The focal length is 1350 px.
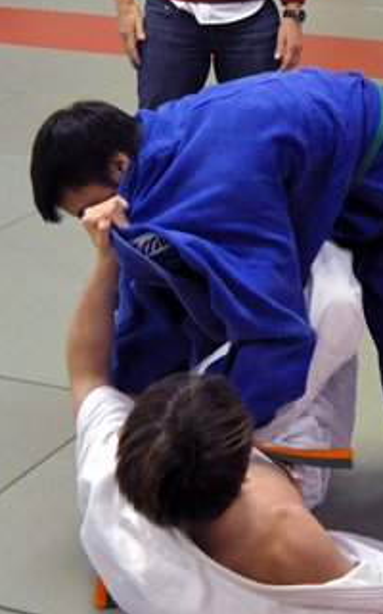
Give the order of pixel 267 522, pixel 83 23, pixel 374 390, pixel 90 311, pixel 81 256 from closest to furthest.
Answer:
pixel 267 522 < pixel 90 311 < pixel 374 390 < pixel 81 256 < pixel 83 23

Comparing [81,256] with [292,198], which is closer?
[292,198]

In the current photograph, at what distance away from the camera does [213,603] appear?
2204 mm

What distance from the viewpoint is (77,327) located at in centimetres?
265

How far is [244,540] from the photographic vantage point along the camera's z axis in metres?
2.18

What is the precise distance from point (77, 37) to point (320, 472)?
5.42 metres

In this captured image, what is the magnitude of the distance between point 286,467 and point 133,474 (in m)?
0.54

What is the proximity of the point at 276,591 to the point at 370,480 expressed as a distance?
928 mm

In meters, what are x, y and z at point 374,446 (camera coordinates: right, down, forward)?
(0.44, 0.33, 3.21)

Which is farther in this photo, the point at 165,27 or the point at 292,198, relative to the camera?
the point at 165,27

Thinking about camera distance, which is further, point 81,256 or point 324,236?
point 81,256

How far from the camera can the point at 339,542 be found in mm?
2522

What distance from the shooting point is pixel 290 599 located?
217 centimetres

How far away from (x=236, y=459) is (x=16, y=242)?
2592 millimetres

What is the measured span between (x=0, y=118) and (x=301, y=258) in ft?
12.5

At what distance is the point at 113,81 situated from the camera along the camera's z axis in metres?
6.79

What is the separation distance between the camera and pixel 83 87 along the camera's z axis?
21.9 ft

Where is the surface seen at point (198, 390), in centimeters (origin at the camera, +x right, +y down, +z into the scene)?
(1, 13, 211)

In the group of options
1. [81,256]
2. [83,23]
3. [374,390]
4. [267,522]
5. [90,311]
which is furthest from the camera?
[83,23]

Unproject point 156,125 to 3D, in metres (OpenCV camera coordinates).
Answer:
(-0.06, -0.33, 2.46)

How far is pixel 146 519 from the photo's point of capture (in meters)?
2.16

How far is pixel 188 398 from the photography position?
82.5 inches

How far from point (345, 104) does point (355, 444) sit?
1026 mm
